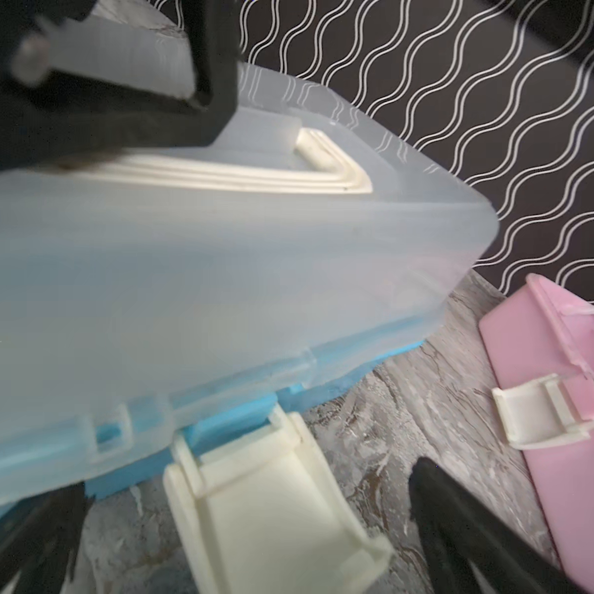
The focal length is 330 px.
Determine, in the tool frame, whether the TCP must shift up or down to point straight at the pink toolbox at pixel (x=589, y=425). Down
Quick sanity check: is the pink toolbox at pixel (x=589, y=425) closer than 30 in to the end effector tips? Yes
